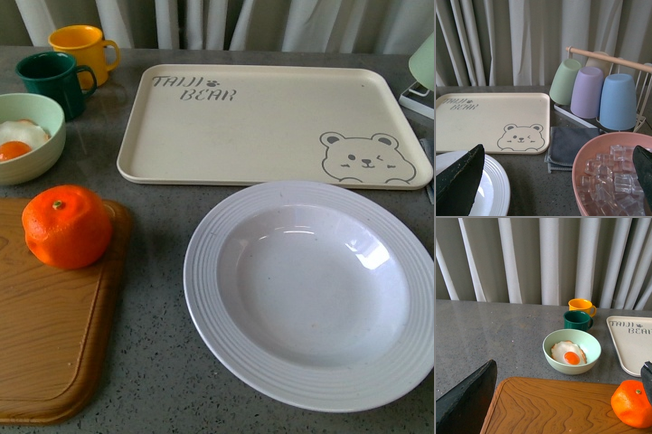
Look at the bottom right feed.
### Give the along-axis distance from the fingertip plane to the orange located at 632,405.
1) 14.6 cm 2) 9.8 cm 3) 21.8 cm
2) 9.8 cm

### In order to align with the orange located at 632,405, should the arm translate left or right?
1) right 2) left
1) right

